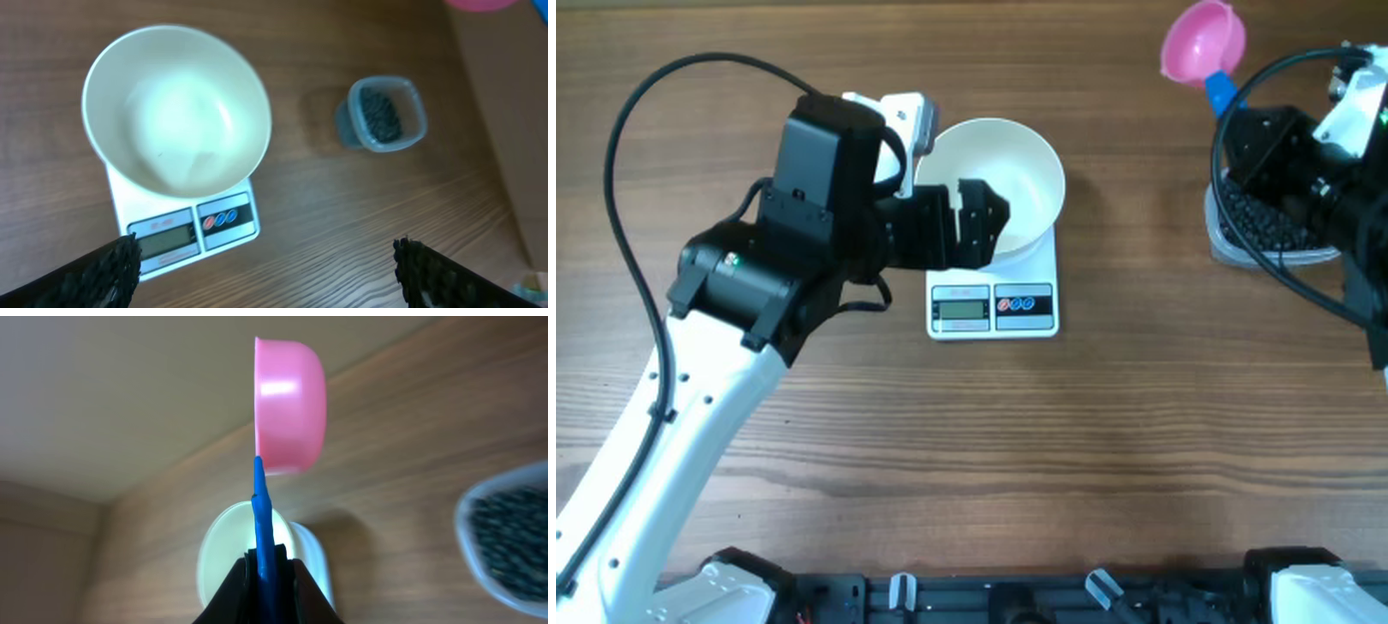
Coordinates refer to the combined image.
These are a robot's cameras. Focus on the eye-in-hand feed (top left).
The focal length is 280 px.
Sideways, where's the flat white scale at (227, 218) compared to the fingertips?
Probably 5.7 centimeters left.
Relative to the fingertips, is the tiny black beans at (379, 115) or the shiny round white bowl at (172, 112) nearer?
The shiny round white bowl is closer.
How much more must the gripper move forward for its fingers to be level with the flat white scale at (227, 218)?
19.7 centimeters or so.
